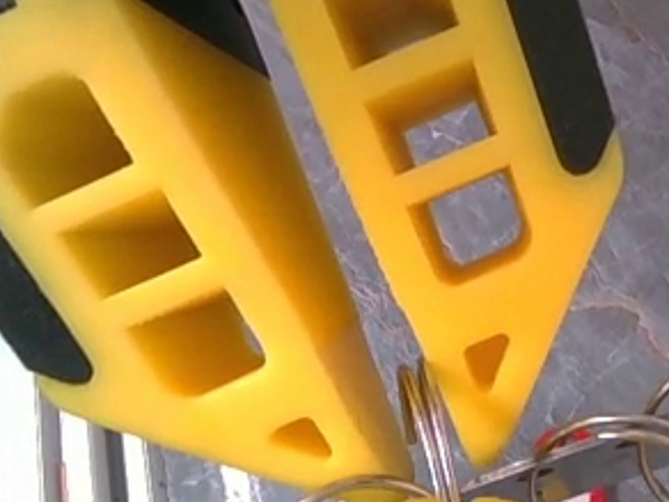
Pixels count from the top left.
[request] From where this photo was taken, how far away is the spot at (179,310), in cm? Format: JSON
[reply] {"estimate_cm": 10.2}
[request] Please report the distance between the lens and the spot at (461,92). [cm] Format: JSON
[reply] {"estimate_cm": 8.9}
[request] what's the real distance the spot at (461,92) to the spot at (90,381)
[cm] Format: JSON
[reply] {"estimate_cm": 4.8}
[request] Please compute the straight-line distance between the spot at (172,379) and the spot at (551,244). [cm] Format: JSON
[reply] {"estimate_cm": 4.2}
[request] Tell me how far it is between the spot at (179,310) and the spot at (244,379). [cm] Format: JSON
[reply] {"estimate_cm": 1.2}
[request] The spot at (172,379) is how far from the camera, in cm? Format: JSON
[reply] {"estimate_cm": 9.7}
